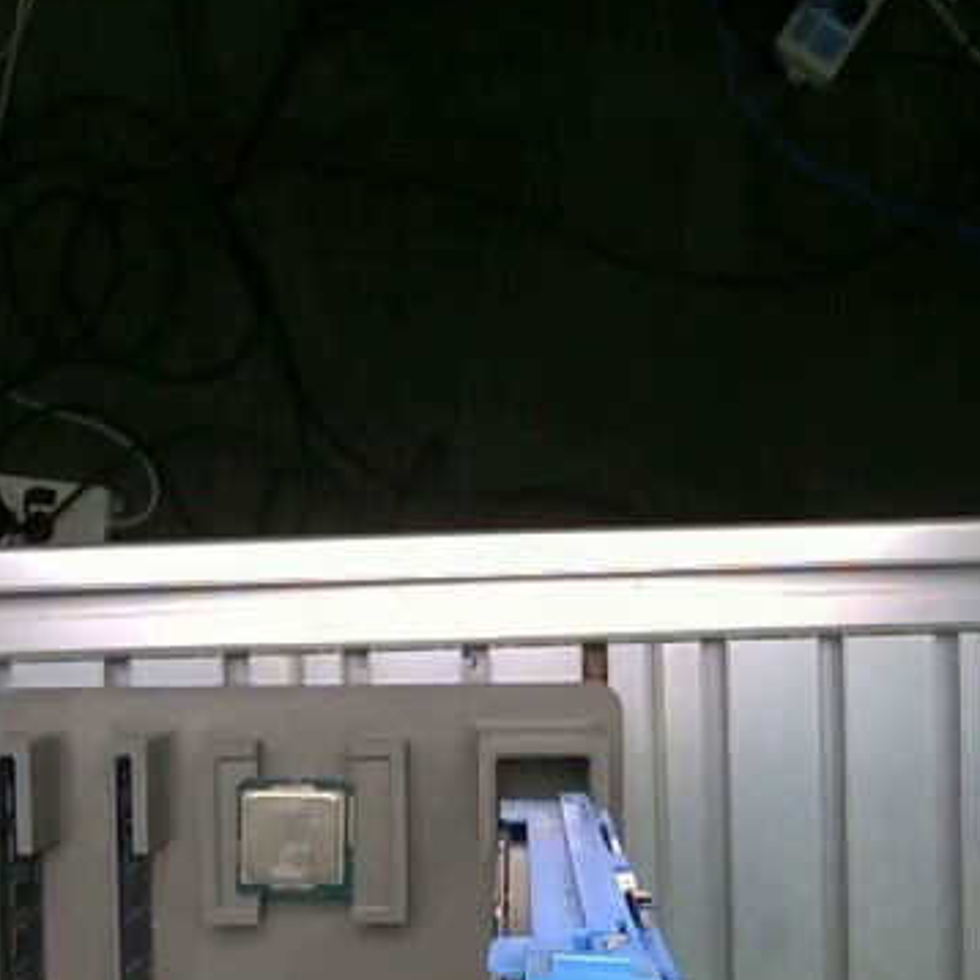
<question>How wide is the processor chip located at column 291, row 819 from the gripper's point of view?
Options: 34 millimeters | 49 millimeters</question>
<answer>34 millimeters</answer>
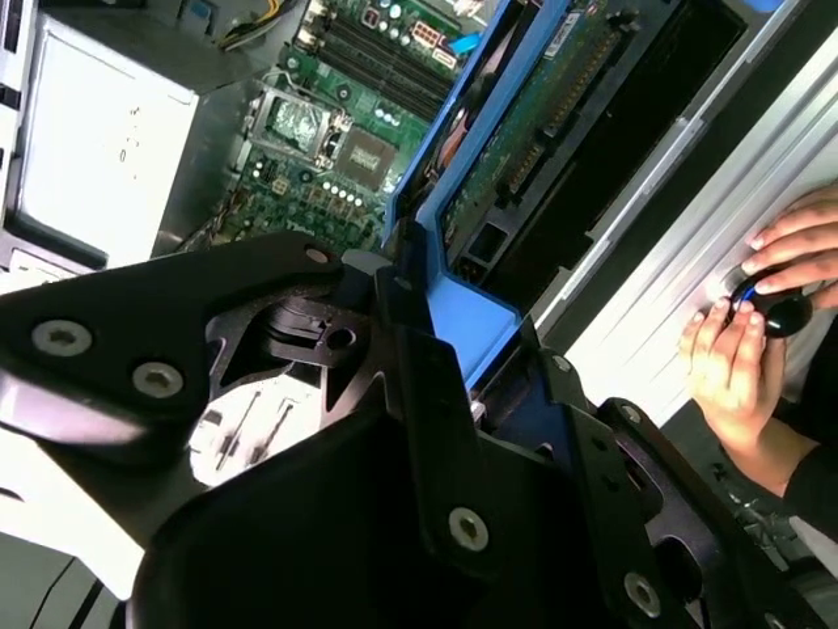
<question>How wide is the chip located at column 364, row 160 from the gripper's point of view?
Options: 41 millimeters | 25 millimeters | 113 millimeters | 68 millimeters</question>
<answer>41 millimeters</answer>
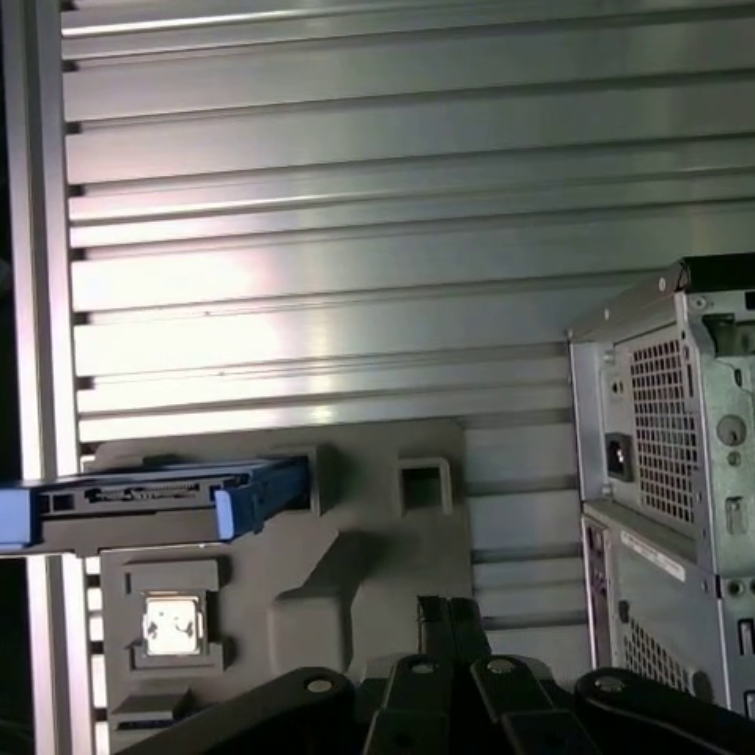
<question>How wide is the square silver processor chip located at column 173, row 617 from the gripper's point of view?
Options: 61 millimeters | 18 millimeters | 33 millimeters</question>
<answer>33 millimeters</answer>
